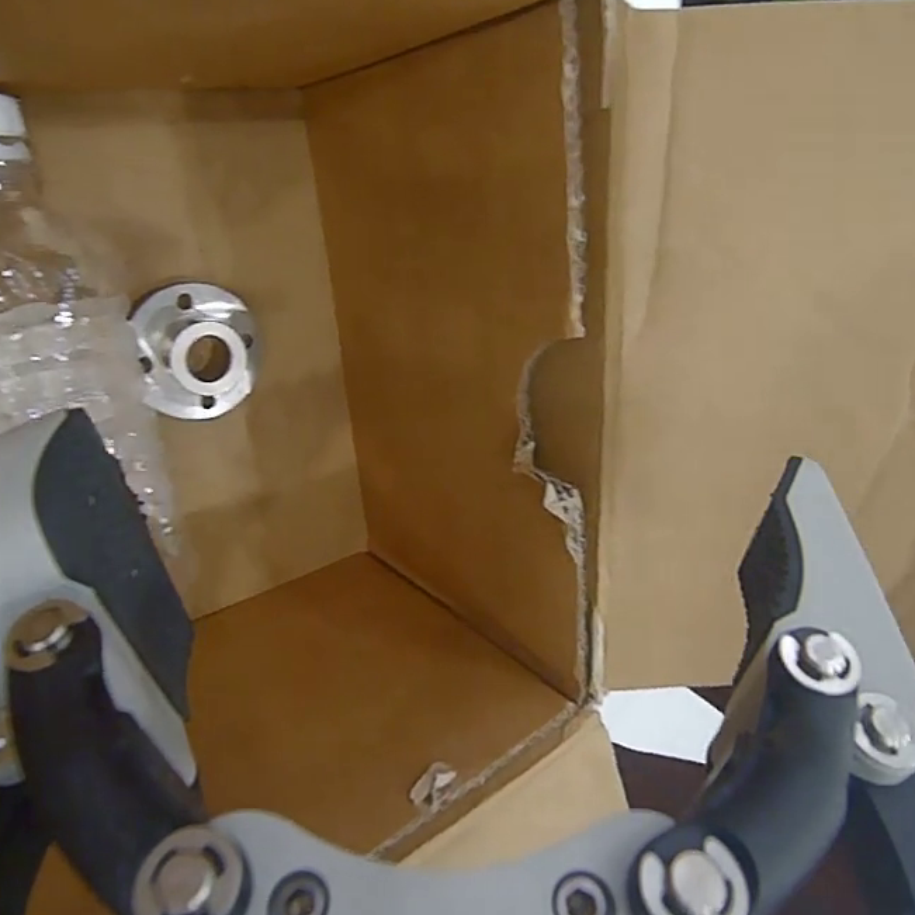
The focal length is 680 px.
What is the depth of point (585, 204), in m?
0.18
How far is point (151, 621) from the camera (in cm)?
10.1
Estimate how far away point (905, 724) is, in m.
0.08
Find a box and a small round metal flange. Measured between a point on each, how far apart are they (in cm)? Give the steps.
Box: pixel (569, 356), depth ≈ 19.9 cm
Small round metal flange: pixel (196, 331), depth ≈ 24.4 cm
Gap in the image plane ≈ 12.9 cm
Depth gap = 24.4 - 19.9 = 4.5 cm
Total distance = sqrt(gap in the image plane^2 + depth gap^2) = sqrt(12.9^2 + 4.5^2) = 13.7 cm
